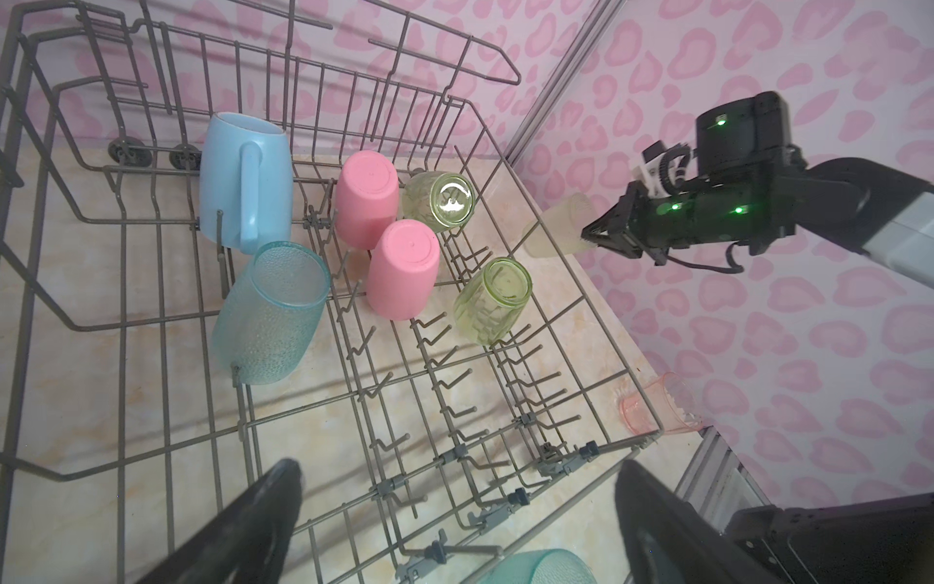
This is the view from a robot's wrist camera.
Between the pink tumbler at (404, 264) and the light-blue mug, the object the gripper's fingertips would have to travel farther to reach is the light-blue mug.
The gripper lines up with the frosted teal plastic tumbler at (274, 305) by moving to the left.
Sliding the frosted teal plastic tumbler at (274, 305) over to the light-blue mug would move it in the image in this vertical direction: up.
